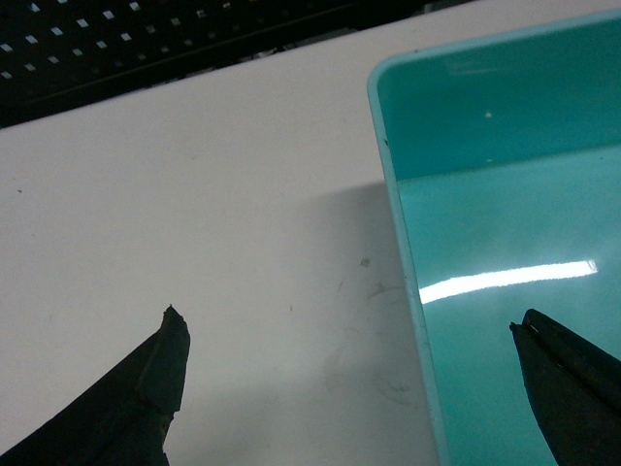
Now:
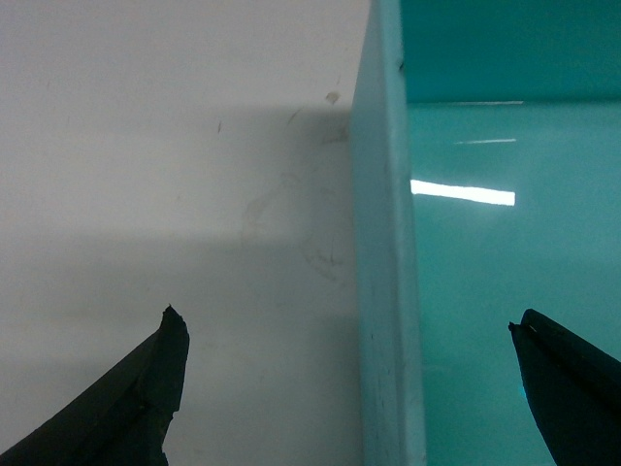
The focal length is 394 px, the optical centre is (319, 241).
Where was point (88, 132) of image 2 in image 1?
[204, 336]
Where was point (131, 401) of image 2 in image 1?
on the gripper
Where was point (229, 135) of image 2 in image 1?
[299, 311]
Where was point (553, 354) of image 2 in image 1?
on the gripper
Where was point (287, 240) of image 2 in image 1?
[362, 380]
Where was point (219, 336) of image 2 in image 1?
out of view
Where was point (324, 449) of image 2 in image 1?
out of view
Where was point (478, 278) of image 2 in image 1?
hidden
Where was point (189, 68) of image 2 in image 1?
[261, 272]
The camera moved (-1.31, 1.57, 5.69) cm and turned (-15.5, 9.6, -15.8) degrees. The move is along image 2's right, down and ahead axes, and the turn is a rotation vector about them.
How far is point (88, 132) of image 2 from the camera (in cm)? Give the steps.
Same point in image 1: (204, 336)
Lens distortion: small
Corrected for the turn = (204, 336) rotated by (15.5, -9.6, 15.8) degrees = (123, 186)
Shift in y = 186 - 132 = 54 px
Pixels from centre = 186 - 241 = -55 px
Depth = (focal length · move down - pixels from centre · move ahead) / shift = (394 · 1.57 - (-55) · 5.69) / 54 = (618.58 - (-312.95)) / 54 = 931.53 / 54 = 17.3 cm
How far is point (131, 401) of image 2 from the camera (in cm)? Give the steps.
Same point in image 1: it moves with the camera, so can't triangulate
Depth by eye ≈ 7.3 cm
